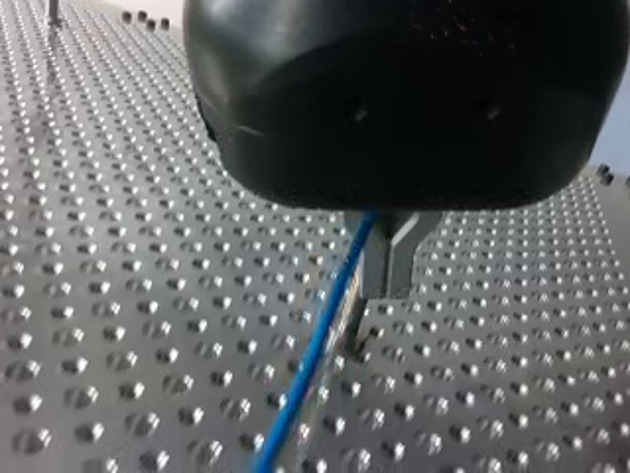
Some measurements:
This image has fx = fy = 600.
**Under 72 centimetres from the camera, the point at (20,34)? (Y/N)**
Y

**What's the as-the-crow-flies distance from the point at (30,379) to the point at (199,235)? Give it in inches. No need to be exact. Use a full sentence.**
The direct distance between the point at (30,379) and the point at (199,235) works out to 4 inches.

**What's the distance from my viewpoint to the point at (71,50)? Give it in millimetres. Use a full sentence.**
The z-distance from the camera to the point at (71,50) is 507 millimetres.

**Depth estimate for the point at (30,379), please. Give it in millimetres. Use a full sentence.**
The camera is separated from the point at (30,379) by 178 millimetres.

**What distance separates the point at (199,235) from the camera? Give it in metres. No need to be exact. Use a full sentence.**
The distance from the camera to the point at (199,235) is 0.28 metres.

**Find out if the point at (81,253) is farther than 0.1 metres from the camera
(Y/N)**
Y

